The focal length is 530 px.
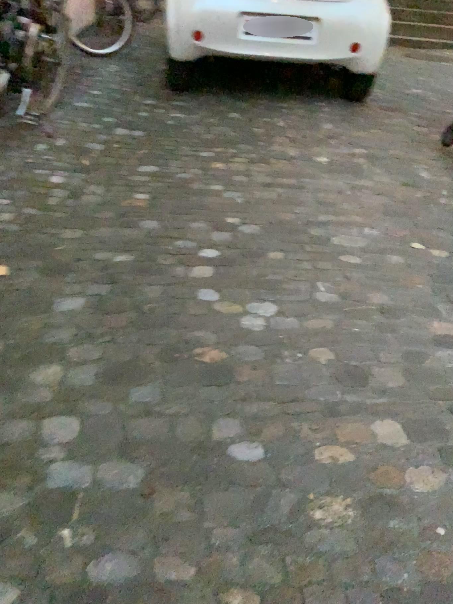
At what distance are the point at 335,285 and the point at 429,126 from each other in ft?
8.42

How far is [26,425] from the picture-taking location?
143cm

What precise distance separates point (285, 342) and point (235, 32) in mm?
2910

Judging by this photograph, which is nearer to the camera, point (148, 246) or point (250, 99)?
point (148, 246)

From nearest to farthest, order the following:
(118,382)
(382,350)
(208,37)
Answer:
(118,382)
(382,350)
(208,37)

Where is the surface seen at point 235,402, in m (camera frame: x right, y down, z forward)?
(0.03, 0.29, 1.53)

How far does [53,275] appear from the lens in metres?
2.02

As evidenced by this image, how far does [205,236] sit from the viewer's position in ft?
7.67

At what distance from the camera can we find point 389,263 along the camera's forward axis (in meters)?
2.23

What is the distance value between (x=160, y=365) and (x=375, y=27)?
333 cm

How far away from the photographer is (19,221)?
7.71 feet

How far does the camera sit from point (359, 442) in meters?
1.44

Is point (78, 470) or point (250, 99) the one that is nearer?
point (78, 470)

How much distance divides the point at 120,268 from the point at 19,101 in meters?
1.96

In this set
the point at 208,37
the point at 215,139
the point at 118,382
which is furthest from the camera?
the point at 208,37

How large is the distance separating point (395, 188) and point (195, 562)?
2362 mm

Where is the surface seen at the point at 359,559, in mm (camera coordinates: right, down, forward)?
(293, 564, 1173)

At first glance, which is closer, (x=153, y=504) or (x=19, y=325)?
(x=153, y=504)

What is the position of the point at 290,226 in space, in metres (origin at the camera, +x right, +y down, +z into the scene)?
(0.30, -0.36, 2.46)

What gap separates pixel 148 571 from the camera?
3.68 feet

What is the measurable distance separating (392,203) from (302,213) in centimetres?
53

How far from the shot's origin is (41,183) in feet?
8.80

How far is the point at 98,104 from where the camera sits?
392 cm
